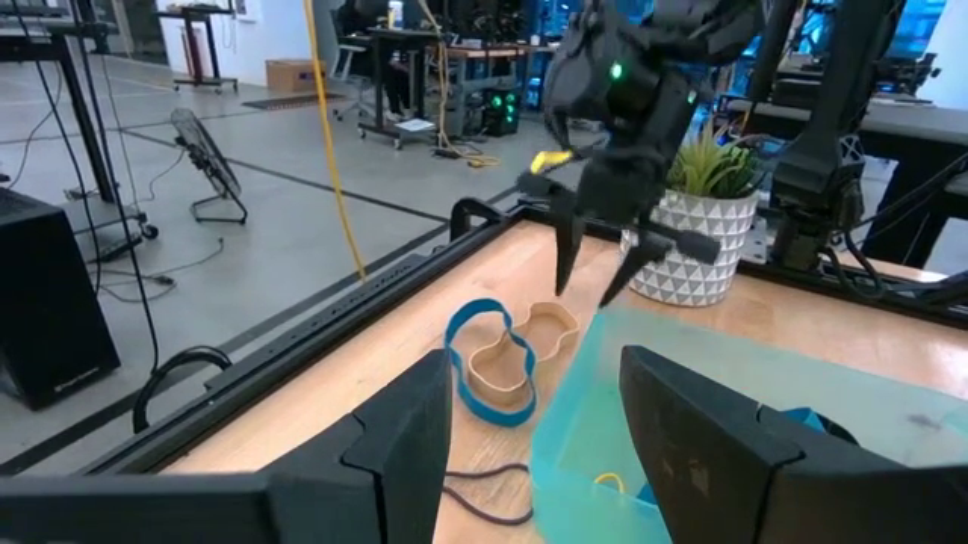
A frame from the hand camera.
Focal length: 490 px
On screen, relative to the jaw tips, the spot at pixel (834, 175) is higher.
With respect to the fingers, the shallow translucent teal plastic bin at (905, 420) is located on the right.
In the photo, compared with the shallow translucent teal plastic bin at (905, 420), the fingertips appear higher.
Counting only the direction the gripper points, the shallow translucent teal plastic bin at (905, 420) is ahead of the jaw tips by 18.2 centimeters.
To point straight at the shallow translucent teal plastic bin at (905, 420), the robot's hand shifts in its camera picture down.
